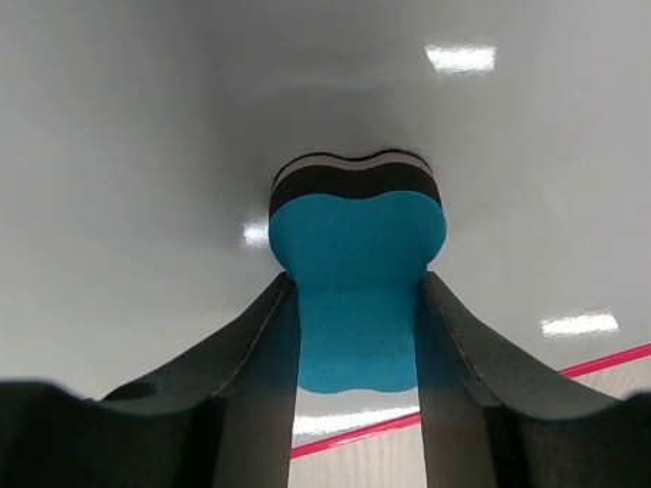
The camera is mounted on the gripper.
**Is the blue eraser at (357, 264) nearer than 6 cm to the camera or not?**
no

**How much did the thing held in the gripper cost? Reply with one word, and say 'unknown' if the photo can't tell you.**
Unknown

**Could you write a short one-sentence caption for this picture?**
A robot gripper holds a blue eraser over a glossy white surface with a red edge.

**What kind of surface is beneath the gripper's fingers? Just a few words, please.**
A shiny, whitish board

